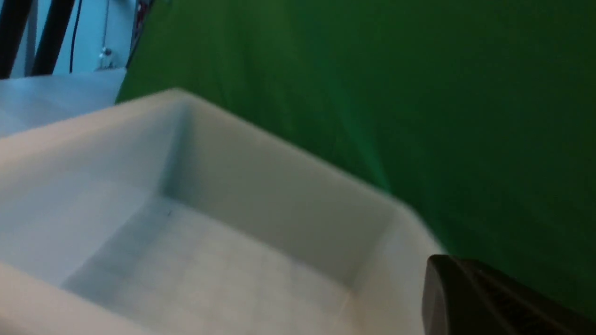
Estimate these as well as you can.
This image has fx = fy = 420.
Q1. What distance is there between the surface at (133,250) and the surface at (575,173)?
A1. about 24.1 inches

Q2. Report the point-to-point distance between the surface at (558,154) and the surface at (570,182).
A2. about 1.9 inches

Q3. distance from camera to the surface at (558,154)?
A3. about 24.1 inches

Q4. What's the extra depth of the surface at (575,173) beyond the surface at (133,250)?
A4. about 6.1 inches

Q5. which one closer to camera, the surface at (190,201) or the surface at (59,189)?
A5. the surface at (59,189)

